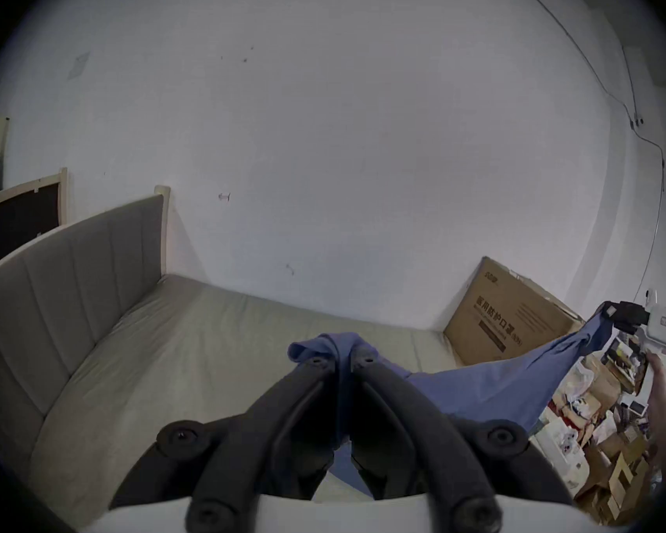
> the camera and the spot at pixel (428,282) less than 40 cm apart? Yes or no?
no
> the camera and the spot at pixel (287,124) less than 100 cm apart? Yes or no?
yes
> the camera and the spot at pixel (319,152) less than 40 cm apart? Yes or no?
no
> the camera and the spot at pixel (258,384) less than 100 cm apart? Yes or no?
yes
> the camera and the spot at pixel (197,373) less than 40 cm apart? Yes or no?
no
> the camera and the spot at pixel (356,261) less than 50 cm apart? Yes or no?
no
